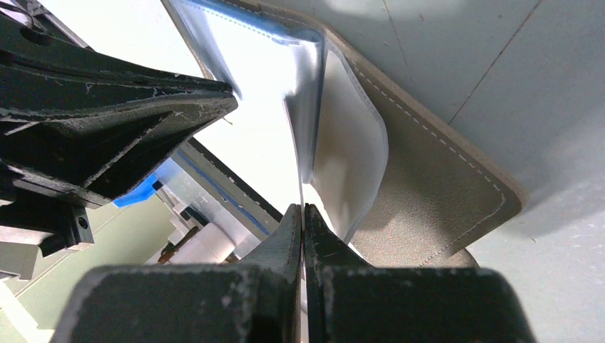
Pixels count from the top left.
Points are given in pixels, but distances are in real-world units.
From the spot at column 544, row 193 to the spot at column 291, row 18 it is 0.097 meters.
The distance from the camera to the spot at column 60, row 292 minus the distance to the spot at column 544, row 193 comes out to 1.404 meters.
The spot at column 58, row 45 appears at a camera distance of 0.111 meters.
The distance separating the spot at column 60, row 292 and the spot at column 392, row 154 is roughly 1.941 meters.
The distance from the spot at column 140, row 195 to the spot at column 58, row 45 is 0.747 meters.
Of the spot at column 140, row 195 and the spot at column 392, row 154, the one nearer the lens is the spot at column 392, row 154.
